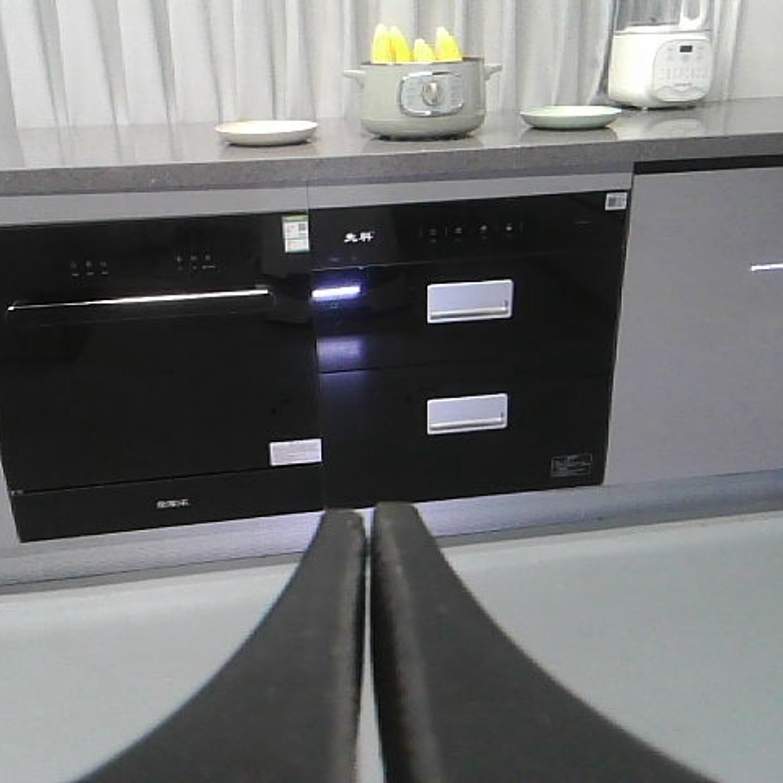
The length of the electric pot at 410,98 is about 0.23 m.
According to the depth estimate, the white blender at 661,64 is 1.81 m from the camera.
